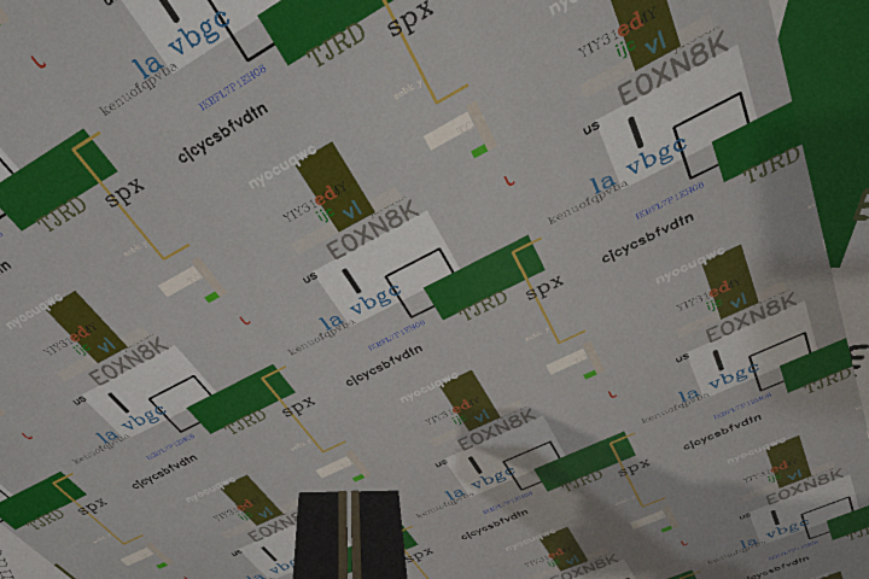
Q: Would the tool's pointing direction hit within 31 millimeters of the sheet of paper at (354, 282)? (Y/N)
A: Y.
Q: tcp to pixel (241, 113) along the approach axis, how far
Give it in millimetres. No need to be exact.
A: I'd say 45 millimeters.
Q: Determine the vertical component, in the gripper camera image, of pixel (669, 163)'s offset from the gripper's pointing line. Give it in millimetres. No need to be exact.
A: Offset is 46 millimeters up.
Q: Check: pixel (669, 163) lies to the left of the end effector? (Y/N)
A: N.
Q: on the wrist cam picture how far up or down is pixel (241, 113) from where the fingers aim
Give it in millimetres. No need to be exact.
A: It's 57 millimeters up.
